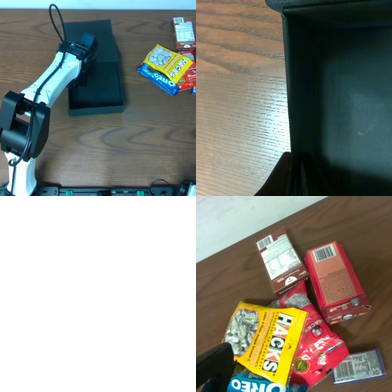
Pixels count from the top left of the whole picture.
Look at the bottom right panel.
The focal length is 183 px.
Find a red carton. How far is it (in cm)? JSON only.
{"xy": [334, 282], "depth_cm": 31.3}
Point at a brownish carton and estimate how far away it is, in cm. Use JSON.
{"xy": [281, 260], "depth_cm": 37.5}
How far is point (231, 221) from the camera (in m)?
0.445
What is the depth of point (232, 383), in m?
0.276
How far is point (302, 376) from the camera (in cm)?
28.4
